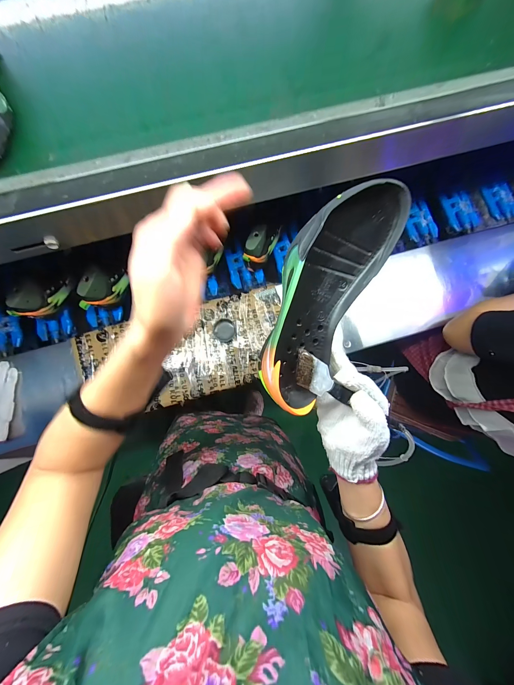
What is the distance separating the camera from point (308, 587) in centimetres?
19.2

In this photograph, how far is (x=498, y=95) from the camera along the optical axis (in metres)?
0.343

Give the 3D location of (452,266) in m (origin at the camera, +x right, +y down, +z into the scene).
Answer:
(1.022, -0.402, 1.303)

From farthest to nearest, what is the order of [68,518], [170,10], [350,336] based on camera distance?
[350,336], [170,10], [68,518]

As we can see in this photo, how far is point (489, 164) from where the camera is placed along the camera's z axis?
749 mm

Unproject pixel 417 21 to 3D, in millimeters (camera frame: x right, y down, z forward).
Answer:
(238, -476, 363)

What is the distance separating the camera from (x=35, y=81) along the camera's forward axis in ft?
1.040

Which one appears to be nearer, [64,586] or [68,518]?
[64,586]

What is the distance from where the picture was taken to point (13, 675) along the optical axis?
0.143 meters

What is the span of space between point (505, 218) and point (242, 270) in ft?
2.787

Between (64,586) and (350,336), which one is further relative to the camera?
(350,336)

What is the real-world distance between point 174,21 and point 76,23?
131 mm

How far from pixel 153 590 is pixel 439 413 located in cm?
104.0

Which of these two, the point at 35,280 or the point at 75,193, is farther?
the point at 35,280

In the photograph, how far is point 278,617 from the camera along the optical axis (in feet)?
0.561

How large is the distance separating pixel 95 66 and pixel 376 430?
577 mm

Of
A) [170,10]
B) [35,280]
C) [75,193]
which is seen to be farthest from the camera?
[35,280]

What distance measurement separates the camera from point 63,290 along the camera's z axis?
2.076 ft

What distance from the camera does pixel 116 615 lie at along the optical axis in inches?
6.69

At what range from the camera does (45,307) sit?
61.5cm

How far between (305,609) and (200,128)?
19.83 inches

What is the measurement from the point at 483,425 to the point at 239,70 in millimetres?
848

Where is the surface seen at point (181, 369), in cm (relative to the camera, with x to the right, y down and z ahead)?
(-19.7, 6.9, 64.8)
